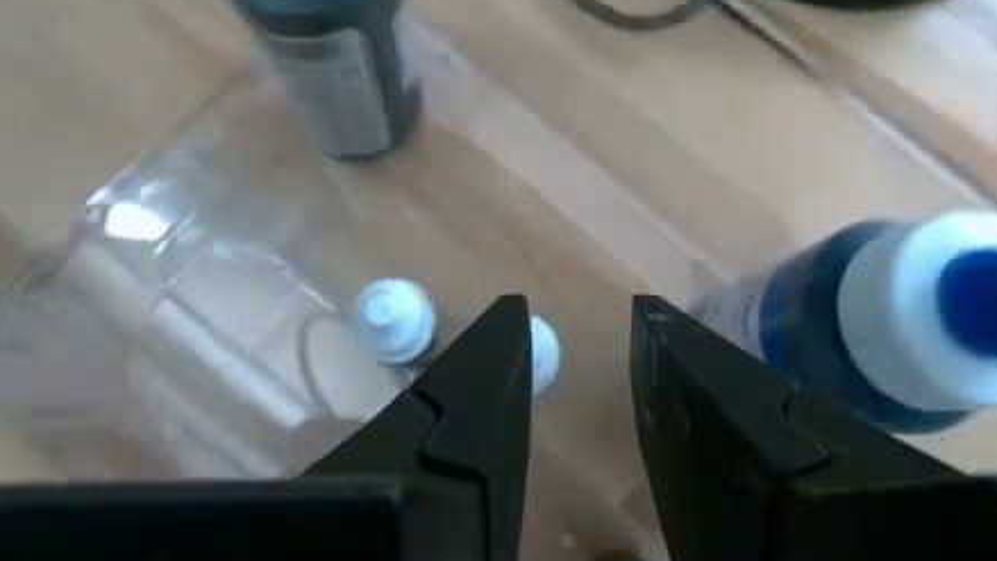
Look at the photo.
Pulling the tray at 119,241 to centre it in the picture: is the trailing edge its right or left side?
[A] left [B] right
A
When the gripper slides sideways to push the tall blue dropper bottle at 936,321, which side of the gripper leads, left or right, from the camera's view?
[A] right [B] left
A
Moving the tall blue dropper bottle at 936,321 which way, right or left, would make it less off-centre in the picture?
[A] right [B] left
B
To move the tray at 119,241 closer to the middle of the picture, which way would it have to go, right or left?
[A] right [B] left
A
